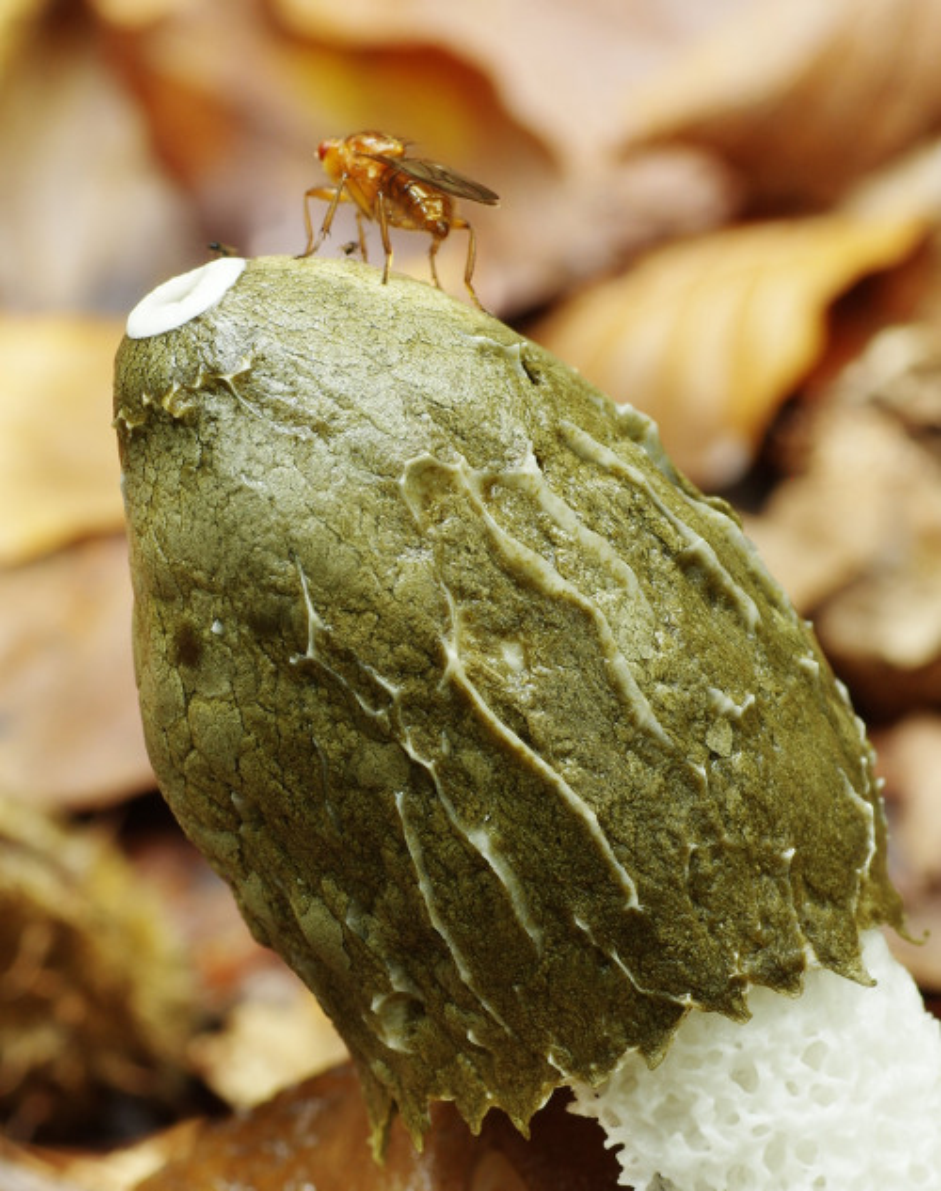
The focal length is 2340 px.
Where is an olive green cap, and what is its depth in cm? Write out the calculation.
Location: (477, 695)
Endpoints: (198, 318), (717, 1011)
Apparent span = √((717 − 198)² + (1011 − 318)²) = 866 px
Real span ≈ 3.8 cm
Depth = focal length × real span ÷ apparent span = 2340 × 3.8 ÷ 866 = 10.3 cm
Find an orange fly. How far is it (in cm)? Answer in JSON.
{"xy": [394, 196], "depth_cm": 11.1}
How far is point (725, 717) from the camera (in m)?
0.103
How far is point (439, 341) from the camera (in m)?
0.101
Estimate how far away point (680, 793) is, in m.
0.102
